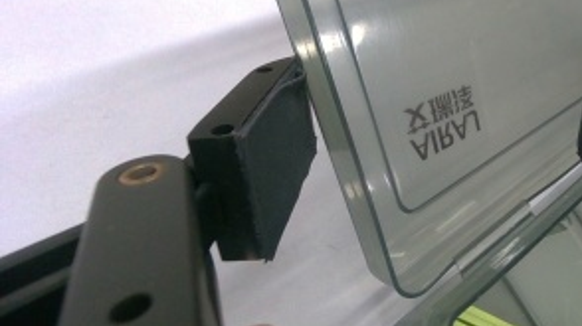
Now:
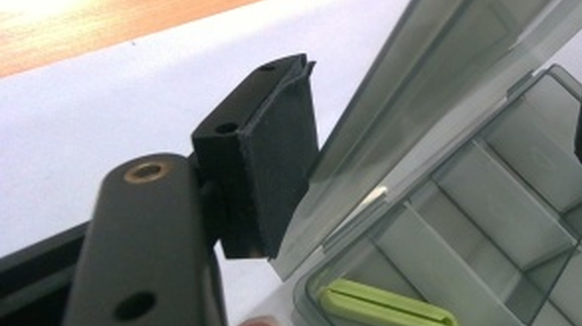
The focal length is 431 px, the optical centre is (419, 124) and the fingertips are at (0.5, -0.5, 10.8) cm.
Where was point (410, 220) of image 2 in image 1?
[563, 245]
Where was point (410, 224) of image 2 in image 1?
[560, 249]
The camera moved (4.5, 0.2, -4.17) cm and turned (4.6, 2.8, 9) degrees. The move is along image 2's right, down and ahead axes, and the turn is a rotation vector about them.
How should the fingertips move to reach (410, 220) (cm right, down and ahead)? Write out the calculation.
In image 1: (563, 245)
Lens distortion: small
Without the rotation = (563, 245) rotated by (-4.6, -2.8, -9) degrees = (563, 258)
Shift in x = 563 - 410 = 153 px
Pixels from centre = 563 - 419 = 144 px
Depth = (focal length * move right - pixels from centre * move ahead) / shift = (431 * 4.5 - 144 * (-4.17)) / 153 = (1939.5 - (-600.48)) / 153 = 2539.98 / 153 = 16.6 cm
Right of the camera = (x - centre x) * depth / focal length = (410 - 419) * 16.6 / 431 = -0.3 cm
Down from the camera = (y - centre y) * depth / focal length = (220 - 124) * 16.6 / 431 = 3.7 cm
Offset = (right, down, depth) - fingertips = (-0.3, 3.7, 16.6) - (0.5, -0.5, 10.8) = (-0.8, 4.2, 5.8) cm
Would the fingertips close on that exact spot? no
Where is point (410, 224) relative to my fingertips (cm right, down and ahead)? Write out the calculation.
In image 1: (560, 249)
Lens distortion: small
Without the rotation = (560, 249) rotated by (-4.6, -2.8, -9) degrees = (561, 263)
Shift in x = 561 - 410 = 151 px
Pixels from centre = 561 - 419 = 142 px
Depth = (focal length * move right - pixels from centre * move ahead) / shift = (431 * 4.5 - 142 * (-4.17)) / 151 = (1939.5 - (-592.14)) / 151 = 2531.64 / 151 = 16.8 cm
Right of the camera = (x - centre x) * depth / focal length = (410 - 419) * 16.8 / 431 = -0.4 cm
Down from the camera = (y - centre y) * depth / focal length = (224 - 124) * 16.8 / 431 = 3.9 cm
Offset = (right, down, depth) - fingertips = (-0.4, 3.9, 16.8) - (0.5, -0.5, 10.8) = (-0.9, 4.4, 6.0) cm
Would the fingertips close on that exact spot? no
